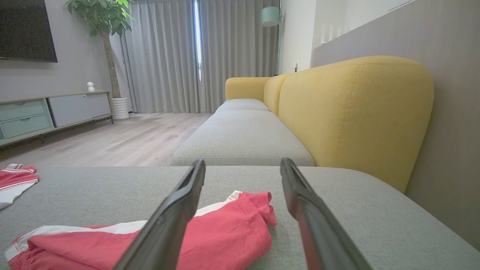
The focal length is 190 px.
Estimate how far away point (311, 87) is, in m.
0.835
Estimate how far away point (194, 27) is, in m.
3.284
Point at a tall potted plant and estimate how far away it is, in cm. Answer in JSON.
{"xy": [104, 22], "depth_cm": 264.6}
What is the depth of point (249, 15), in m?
3.209
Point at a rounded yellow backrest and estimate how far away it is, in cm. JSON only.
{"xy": [356, 112], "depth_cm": 56.5}
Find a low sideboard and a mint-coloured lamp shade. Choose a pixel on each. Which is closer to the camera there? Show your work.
Low sideboard: at (56, 112), depth ≈ 190.0 cm
Mint-coloured lamp shade: at (270, 17), depth ≈ 275.6 cm
Depths: 190.0 < 275.6
Answer: low sideboard
